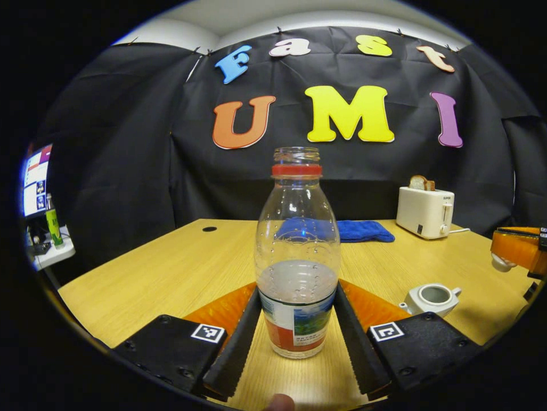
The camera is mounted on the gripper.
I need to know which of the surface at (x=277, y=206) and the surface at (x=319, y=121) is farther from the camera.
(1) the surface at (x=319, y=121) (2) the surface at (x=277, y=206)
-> 1
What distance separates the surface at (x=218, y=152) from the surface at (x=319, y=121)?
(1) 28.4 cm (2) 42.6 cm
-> 2
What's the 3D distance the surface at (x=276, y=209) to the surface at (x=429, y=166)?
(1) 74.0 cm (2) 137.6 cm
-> 1
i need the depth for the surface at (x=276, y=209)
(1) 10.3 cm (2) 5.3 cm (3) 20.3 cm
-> 1
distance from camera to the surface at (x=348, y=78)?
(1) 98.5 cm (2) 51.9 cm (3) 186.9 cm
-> 2
